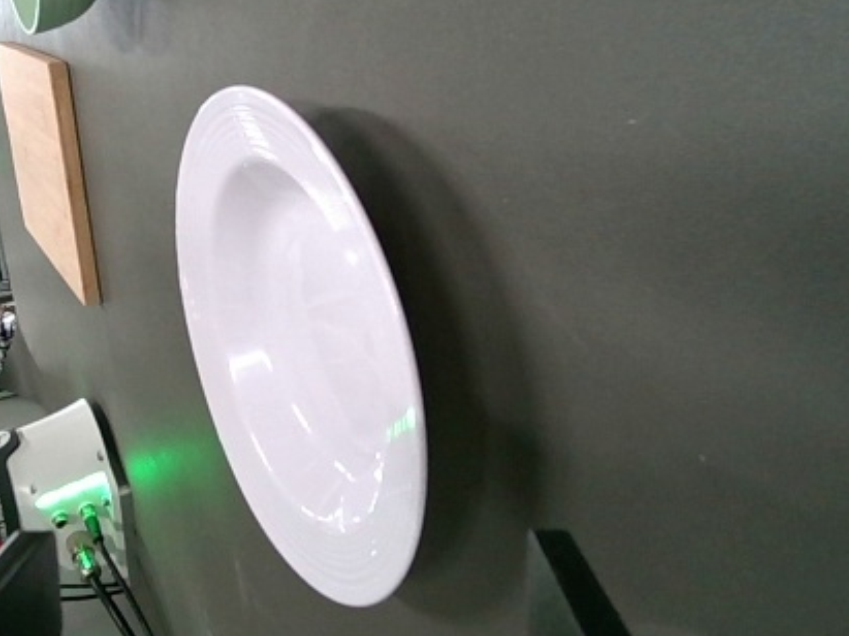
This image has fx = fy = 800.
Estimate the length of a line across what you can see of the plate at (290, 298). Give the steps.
True size: about 20.5 cm
Edge pixels: (237, 88), (366, 603)
Size in pixels = sqrt((366 - 237)^2 + (603 - 88)^2) = 531 px
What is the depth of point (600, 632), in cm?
11.4
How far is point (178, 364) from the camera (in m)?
0.60
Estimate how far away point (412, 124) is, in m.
0.28
